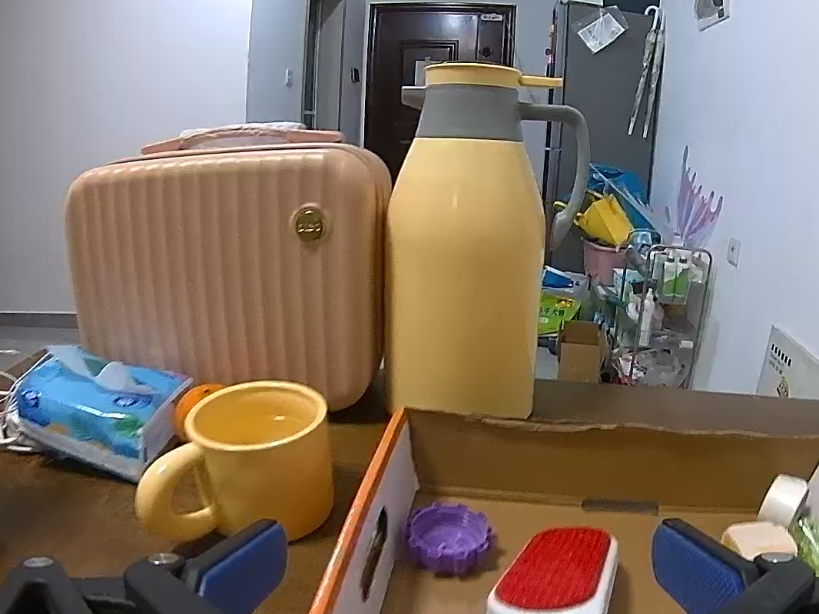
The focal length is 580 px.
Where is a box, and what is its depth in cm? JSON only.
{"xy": [581, 343], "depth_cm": 220.0}
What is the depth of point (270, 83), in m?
2.540
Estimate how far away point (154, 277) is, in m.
0.446
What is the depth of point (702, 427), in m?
0.539
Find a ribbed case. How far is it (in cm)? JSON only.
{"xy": [197, 277], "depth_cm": 44.7}
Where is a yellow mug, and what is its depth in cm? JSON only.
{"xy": [257, 454], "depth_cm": 32.2}
